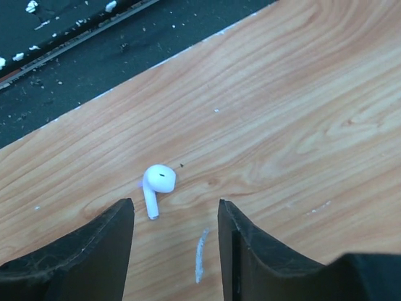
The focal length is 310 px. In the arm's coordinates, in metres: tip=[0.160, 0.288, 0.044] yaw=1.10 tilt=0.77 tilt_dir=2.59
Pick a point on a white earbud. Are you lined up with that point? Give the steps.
White earbud: pixel (158, 183)
Going straight down, the gripper lands at: (170, 196)
Gap right in the picture ~ -0.007 m
Gap up in the picture ~ 0.009 m
Picture right, in the arm's axes = (cos(yaw), sin(yaw)) = (cos(1.10), sin(1.10)) = (0.454, 0.891)
Picture up, in the arm's axes = (-sin(yaw), cos(yaw)) = (-0.891, 0.454)
Move = gap right * picture right + gap up * picture up = -0.007 * (0.454, 0.891) + 0.009 * (-0.891, 0.454) = (-0.011, -0.002) m
Target = tip + move = (0.160, 0.288) + (-0.011, -0.002) = (0.149, 0.286) m
Distance to move = sqrt((-0.011)**2 + (-0.002)**2) = 0.011 m
Lined up (within 0.02 m)? 0.011 < 0.02, so yes
